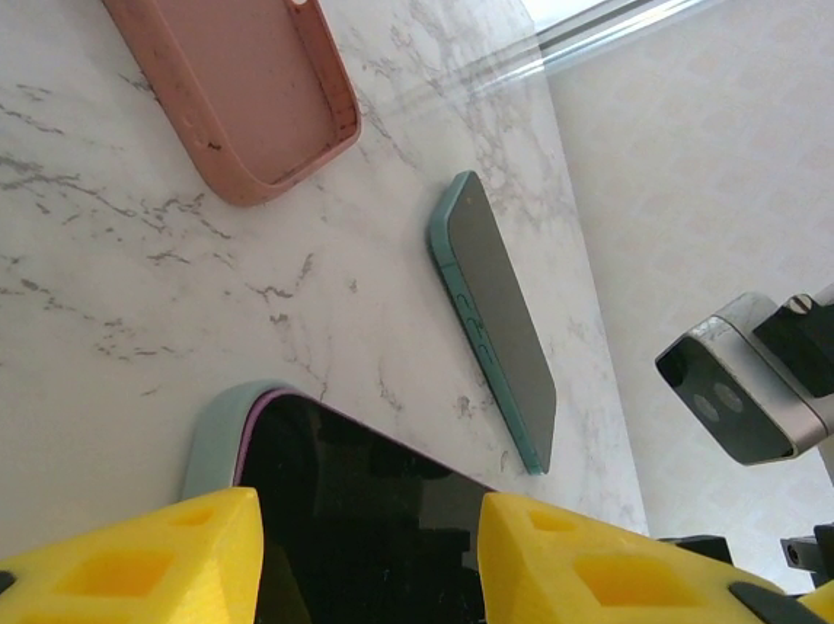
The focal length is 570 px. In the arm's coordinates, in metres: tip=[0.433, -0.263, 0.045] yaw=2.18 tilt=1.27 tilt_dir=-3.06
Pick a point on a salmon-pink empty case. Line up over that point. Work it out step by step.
Salmon-pink empty case: at (245, 86)
Where the gripper would land: (289, 527)
Error right in the image: about -0.016 m
Error up in the image: about 0.106 m
Image right, in the arm's axes = (cos(yaw), sin(yaw)) = (cos(2.18), sin(2.18)) = (-0.572, 0.820)
Image up, in the arm's axes = (-sin(yaw), cos(yaw)) = (-0.820, -0.572)
Move = error right * image right + error up * image up = -0.016 * (-0.572, 0.820) + 0.106 * (-0.820, -0.572) = (-0.078, -0.074) m
New position = tip + move = (0.433, -0.263) + (-0.078, -0.074) = (0.355, -0.337) m
Distance to move = sqrt((-0.078)^2 + (-0.074)^2) = 0.108 m
Lined up to begin with (within 0.02 m)? 0.108 >= 0.02, so no
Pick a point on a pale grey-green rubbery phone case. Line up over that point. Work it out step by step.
Pale grey-green rubbery phone case: at (213, 435)
Where the gripper would land: (289, 527)
Error right in the image: about -0.012 m
Error up in the image: about 0.016 m
Image right, in the arm's axes = (cos(yaw), sin(yaw)) = (cos(2.18), sin(2.18)) = (-0.572, 0.820)
Image up, in the arm's axes = (-sin(yaw), cos(yaw)) = (-0.820, -0.572)
Move = error right * image right + error up * image up = -0.012 * (-0.572, 0.820) + 0.016 * (-0.820, -0.572) = (-0.006, -0.019) m
New position = tip + move = (0.433, -0.263) + (-0.006, -0.019) = (0.427, -0.282) m
Distance to move = sqrt((-0.006)^2 + (-0.019)^2) = 0.01992 m
Lined up to begin with (within 0.02 m)? 0.01992 < 0.02, so yes
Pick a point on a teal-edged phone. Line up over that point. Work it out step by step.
Teal-edged phone: at (491, 325)
Where the gripper would land: (289, 527)
Error right in the image: about 0.131 m
Error up in the image: about 0.102 m
Image right, in the arm's axes = (cos(yaw), sin(yaw)) = (cos(2.18), sin(2.18)) = (-0.572, 0.820)
Image up, in the arm's axes = (-sin(yaw), cos(yaw)) = (-0.820, -0.572)
Move = error right * image right + error up * image up = 0.131 * (-0.572, 0.820) + 0.102 * (-0.820, -0.572) = (-0.159, 0.049) m
New position = tip + move = (0.433, -0.263) + (-0.159, 0.049) = (0.274, -0.214) m
Distance to move = sqrt((-0.159)^2 + 0.049^2) = 0.166 m
Lined up to begin with (within 0.02 m)? 0.166 >= 0.02, so no
